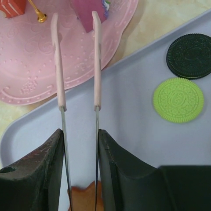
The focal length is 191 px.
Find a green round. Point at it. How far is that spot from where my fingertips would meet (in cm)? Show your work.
Where the fingertips would meet: pixel (82, 133), depth ~ 14.9 cm
Green round: pixel (179, 100), depth ~ 17.8 cm
Forward = object depth - fingertip depth = 17.8 - 14.9 = 2.9 cm
Right of the fingertips ~ 9.0 cm
Down from the fingertips ~ -2.7 cm
Total distance = sqrt(forward**2 + right**2 + down**2) = sqrt(2.9**2 + 9.0**2 + (-2.7)**2) = 9.8 cm
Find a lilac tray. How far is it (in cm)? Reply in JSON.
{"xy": [120, 118], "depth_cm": 19.7}
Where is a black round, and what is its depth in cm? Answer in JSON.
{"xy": [194, 56], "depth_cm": 18.1}
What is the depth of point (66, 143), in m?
0.199
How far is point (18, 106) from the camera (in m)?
0.243
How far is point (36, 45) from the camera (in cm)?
25.3
